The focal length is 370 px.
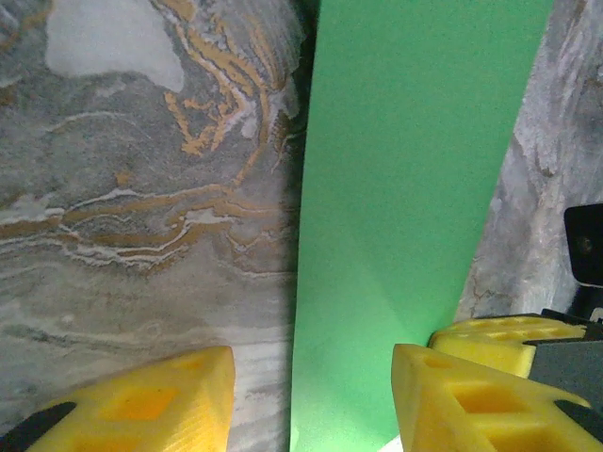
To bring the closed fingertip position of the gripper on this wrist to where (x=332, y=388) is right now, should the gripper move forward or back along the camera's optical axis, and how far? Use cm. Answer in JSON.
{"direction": "forward", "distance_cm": 3.7}

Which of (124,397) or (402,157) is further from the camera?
(402,157)

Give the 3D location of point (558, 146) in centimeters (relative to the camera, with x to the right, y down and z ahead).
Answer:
(13.8, -4.4, 20.0)

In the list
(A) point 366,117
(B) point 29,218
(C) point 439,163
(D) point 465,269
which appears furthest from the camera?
(D) point 465,269

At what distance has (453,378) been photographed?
0.235 ft

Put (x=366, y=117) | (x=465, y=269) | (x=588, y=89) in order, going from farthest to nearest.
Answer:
(x=588, y=89) → (x=465, y=269) → (x=366, y=117)

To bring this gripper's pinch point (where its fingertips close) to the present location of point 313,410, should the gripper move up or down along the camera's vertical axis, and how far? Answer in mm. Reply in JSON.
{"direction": "down", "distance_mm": 29}

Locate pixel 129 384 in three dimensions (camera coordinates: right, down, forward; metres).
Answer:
(-0.034, 0.031, 0.071)

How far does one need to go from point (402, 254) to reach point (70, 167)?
104mm

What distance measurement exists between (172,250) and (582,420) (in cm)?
7.9

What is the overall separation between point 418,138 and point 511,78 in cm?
5.8

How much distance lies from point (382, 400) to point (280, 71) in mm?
136

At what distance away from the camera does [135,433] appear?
5.8 cm

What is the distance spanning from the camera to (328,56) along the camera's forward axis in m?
0.09

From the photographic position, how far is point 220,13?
0.231 feet

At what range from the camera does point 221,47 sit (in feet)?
0.24

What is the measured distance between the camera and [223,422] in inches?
3.30

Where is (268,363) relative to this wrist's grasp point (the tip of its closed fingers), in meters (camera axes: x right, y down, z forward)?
(-0.012, 0.005, 0.014)

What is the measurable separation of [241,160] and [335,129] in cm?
2.7

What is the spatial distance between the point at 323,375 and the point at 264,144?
81mm

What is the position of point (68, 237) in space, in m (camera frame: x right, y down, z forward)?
(-0.042, 0.002, 0.065)

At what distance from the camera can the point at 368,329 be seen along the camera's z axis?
0.435ft

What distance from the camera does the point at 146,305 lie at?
78 millimetres

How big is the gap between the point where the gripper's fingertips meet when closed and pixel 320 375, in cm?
3.5

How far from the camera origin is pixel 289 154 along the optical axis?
9.0 centimetres

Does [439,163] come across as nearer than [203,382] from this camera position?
No

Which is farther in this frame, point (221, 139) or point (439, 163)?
point (439, 163)
